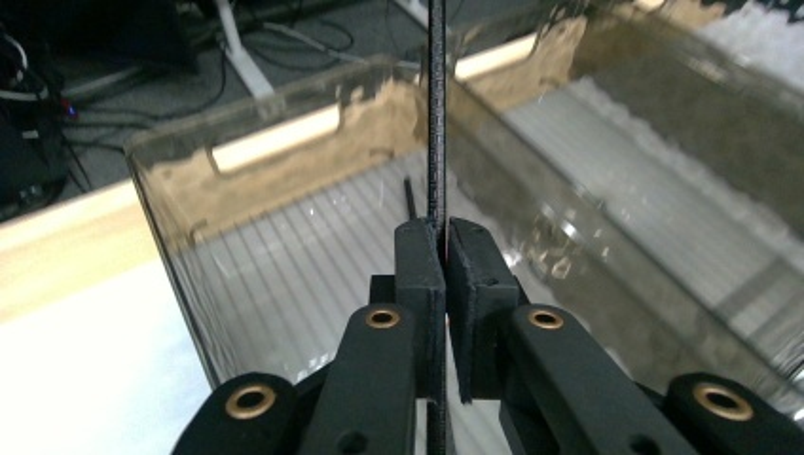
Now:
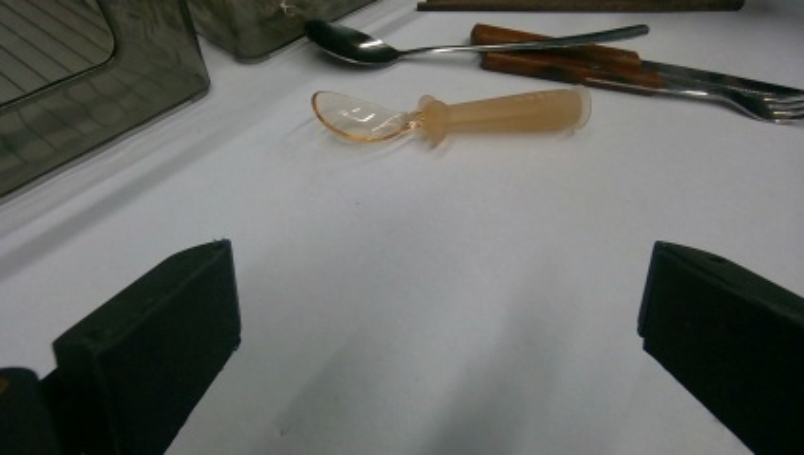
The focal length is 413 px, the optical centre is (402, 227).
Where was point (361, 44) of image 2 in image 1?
out of view
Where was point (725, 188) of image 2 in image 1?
out of view
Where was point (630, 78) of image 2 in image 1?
out of view
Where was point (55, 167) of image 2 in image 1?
out of view
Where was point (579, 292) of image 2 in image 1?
out of view
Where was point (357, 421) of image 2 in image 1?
out of view
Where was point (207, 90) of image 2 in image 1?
out of view
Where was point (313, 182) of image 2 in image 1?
out of view
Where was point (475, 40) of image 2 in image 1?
out of view
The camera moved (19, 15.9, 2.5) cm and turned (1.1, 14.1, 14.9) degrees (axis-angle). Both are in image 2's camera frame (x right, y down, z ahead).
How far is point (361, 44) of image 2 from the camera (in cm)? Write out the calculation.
Match in image 1: out of view, so can't triangulate
Depth by eye ≈ 21.3 cm
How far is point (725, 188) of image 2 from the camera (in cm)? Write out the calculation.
Match in image 1: out of view, so can't triangulate
Depth by eye ≈ 19.1 cm
